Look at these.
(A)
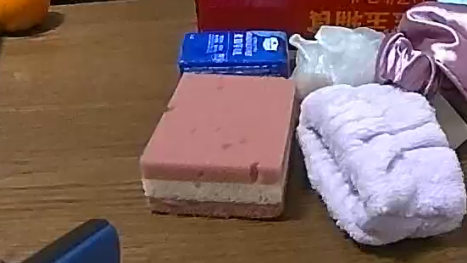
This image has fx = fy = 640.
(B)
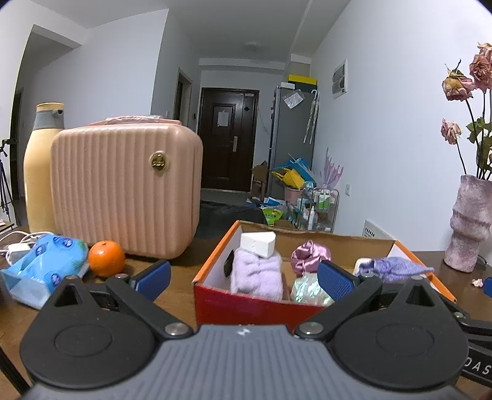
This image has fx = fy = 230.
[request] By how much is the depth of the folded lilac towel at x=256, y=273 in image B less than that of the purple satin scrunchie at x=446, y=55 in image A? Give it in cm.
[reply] 8 centimeters
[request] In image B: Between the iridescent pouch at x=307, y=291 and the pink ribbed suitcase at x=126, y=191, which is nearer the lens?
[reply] the iridescent pouch
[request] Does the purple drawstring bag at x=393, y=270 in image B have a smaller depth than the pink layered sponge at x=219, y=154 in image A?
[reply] yes
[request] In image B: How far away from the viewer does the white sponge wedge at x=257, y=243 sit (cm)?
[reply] 27 centimeters
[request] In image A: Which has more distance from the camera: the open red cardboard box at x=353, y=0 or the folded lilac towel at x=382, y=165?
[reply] the open red cardboard box
